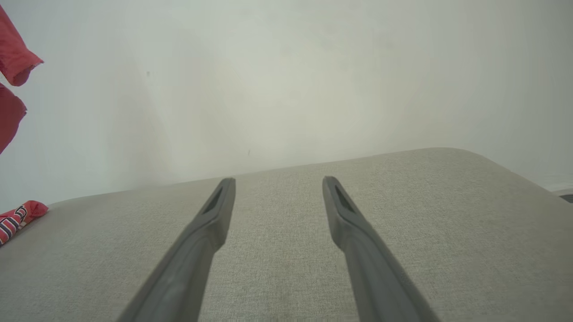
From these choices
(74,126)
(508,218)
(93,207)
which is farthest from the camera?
(74,126)

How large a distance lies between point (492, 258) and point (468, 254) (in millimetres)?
19

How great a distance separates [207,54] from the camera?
1.688ft

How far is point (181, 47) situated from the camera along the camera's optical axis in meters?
0.510

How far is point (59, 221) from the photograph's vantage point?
0.412 meters

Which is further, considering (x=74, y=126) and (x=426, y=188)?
(x=74, y=126)

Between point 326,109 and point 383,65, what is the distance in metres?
0.163

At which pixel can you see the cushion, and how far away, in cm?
[403,223], 25.6 cm

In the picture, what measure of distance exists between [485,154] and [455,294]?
1.913 ft

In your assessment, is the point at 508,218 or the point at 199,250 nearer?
the point at 199,250

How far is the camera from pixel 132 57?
523 mm

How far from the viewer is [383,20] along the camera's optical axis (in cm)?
47.1

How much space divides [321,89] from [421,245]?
0.427 m

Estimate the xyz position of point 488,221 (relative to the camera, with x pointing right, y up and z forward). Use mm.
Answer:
(227, -49, 240)

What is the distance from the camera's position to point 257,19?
0.482 m

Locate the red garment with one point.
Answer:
(13, 63)

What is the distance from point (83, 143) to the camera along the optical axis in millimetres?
616

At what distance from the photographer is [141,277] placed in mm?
249

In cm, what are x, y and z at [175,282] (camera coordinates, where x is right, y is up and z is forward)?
(-3.2, -3.0, 6.2)
